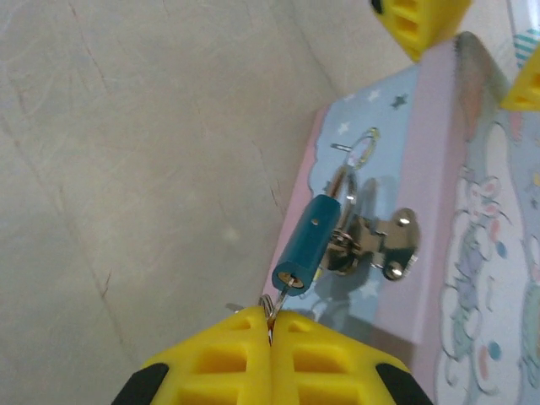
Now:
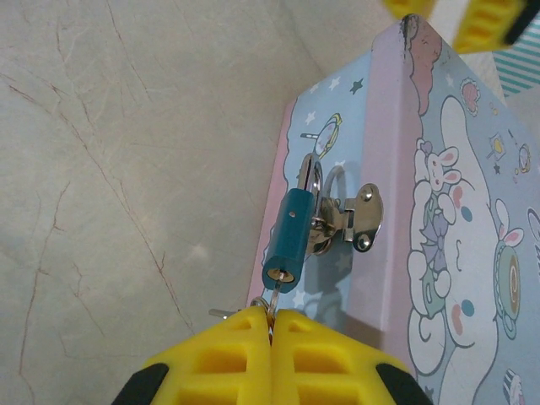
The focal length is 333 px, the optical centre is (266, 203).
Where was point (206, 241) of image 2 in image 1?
[163, 261]
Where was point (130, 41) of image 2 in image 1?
[87, 19]
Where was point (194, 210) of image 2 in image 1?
[152, 224]
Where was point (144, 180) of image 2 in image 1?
[91, 187]
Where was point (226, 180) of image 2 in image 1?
[195, 190]
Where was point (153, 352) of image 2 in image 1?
[85, 392]
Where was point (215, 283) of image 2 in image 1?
[170, 310]
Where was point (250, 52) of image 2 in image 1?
[237, 41]
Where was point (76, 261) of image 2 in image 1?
out of view
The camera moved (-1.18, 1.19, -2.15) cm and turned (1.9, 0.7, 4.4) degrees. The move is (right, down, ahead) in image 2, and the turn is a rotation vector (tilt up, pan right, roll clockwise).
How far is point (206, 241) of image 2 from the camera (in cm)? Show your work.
In image 1: (163, 261)
Lens distortion: small
Without the rotation = (163, 261) rotated by (-1.9, -0.7, -4.4) degrees = (163, 281)
Parallax in x = 163 − 206 = -43 px
Pixels from centre = 163 − 266 = -103 px
Depth = (focal length × move right − pixels from centre × move ahead) ÷ parallax = (333 × (-1.18) − (-103) × (-2.15)) ÷ (-43) = (-392.94 − 221.45) ÷ (-43) = -614.39 ÷ (-43) = 14.3 cm
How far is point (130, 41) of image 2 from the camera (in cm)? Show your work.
In image 1: (87, 19)
Lens distortion: small
Without the rotation = (87, 19) rotated by (-1.9, -0.7, -4.4) degrees = (72, 46)
Parallax in x = 72 − 130 = -58 px
Pixels from centre = 72 − 266 = -194 px
Depth = (focal length × move right − pixels from centre × move ahead) ÷ parallax = (333 × (-1.18) − (-194) × (-2.15)) ÷ (-58) = (-392.94 − 417.1) ÷ (-58) = -810.04 ÷ (-58) = 14.0 cm
